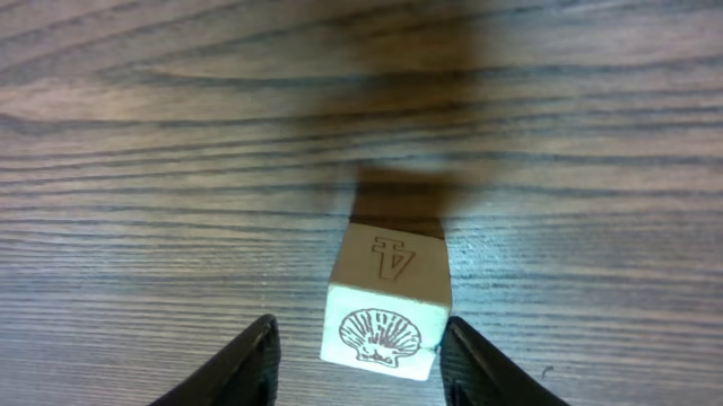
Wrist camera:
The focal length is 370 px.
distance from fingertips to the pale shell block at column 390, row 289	0.015 meters
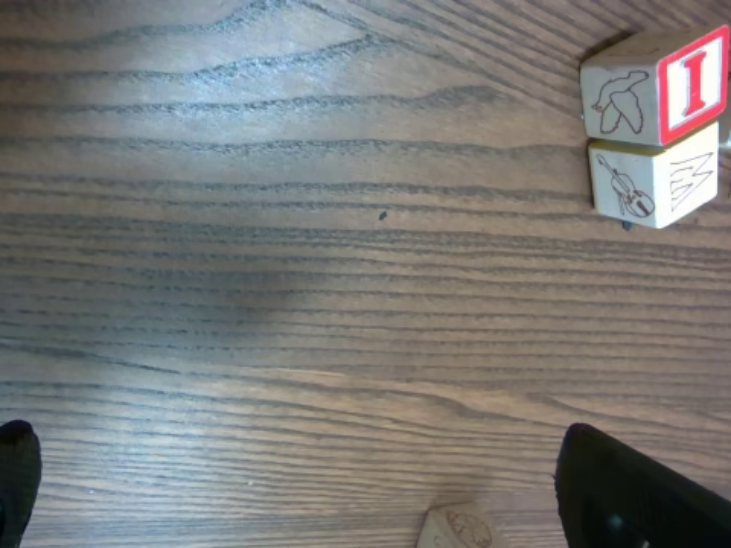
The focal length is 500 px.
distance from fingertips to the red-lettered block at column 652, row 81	0.166 meters
